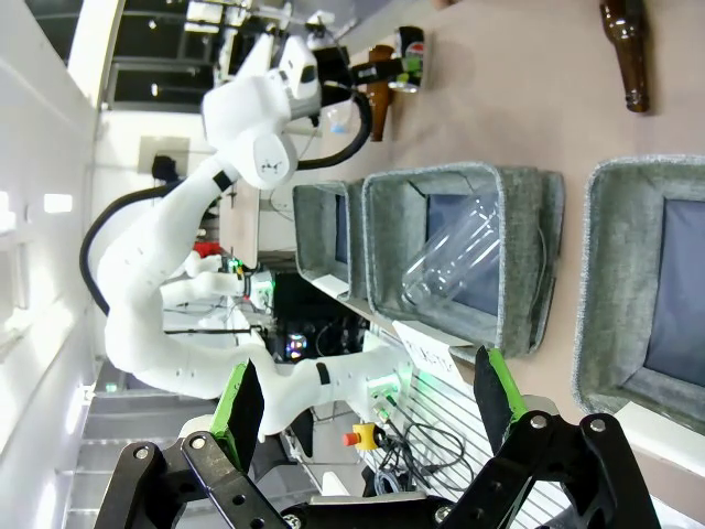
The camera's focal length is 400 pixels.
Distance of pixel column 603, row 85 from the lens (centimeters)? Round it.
about 34 cm
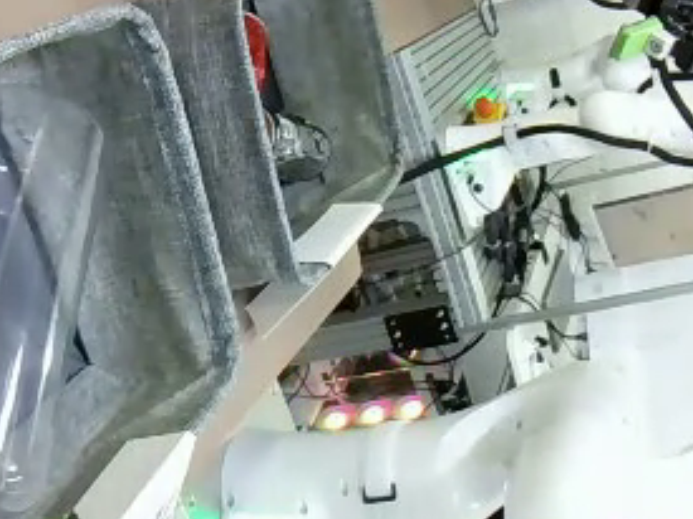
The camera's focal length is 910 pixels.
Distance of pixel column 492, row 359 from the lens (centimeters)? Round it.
about 224 cm
